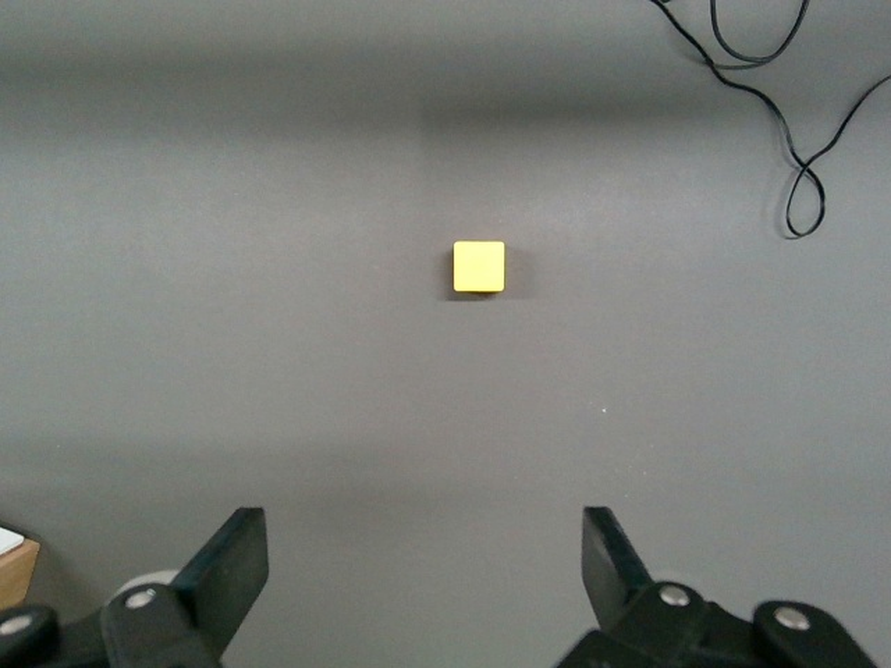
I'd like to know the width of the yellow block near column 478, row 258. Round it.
5 cm

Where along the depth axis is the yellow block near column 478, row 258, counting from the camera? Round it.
54 cm

